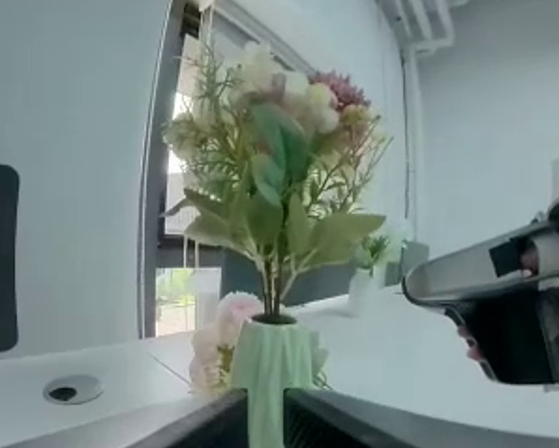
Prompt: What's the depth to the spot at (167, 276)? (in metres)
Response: 0.752 metres

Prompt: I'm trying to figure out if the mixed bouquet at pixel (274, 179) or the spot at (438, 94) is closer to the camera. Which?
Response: The mixed bouquet at pixel (274, 179)

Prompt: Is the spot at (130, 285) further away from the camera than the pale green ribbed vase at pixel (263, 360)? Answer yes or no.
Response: Yes

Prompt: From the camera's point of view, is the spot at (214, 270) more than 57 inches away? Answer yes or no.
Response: No

